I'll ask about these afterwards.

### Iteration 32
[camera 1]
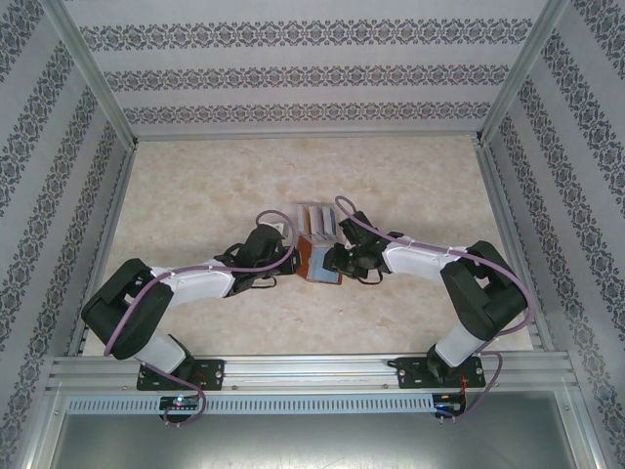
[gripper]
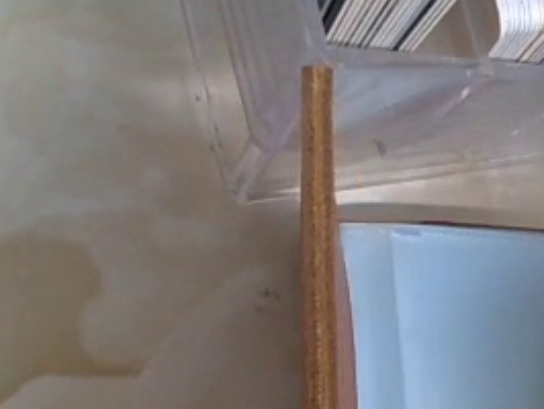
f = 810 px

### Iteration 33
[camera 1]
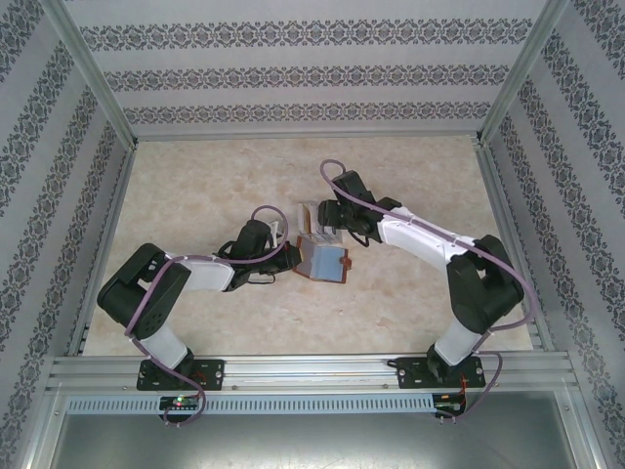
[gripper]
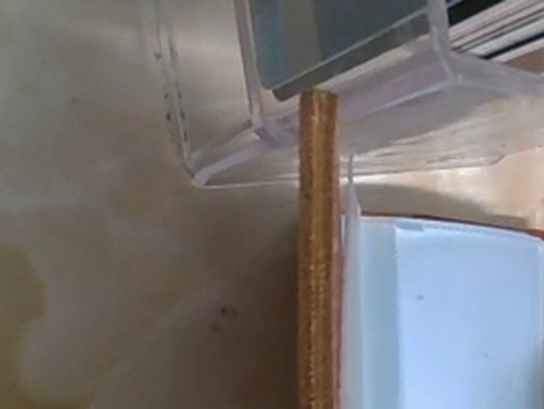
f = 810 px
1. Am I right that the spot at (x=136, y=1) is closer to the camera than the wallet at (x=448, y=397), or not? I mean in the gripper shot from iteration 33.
yes
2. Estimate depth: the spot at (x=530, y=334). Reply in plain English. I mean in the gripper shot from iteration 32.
Roughly 16.8 cm from the viewpoint.
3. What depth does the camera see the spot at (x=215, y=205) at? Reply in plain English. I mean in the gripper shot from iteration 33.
Approximately 13.4 cm.
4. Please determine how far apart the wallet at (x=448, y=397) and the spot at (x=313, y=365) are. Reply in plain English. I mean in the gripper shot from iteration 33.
My estimate is 8.5 cm.
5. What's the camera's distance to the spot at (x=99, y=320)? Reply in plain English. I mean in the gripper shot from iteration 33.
Depth: 11.6 cm.
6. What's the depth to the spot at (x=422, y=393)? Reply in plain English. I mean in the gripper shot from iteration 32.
Maybe 15.1 cm.
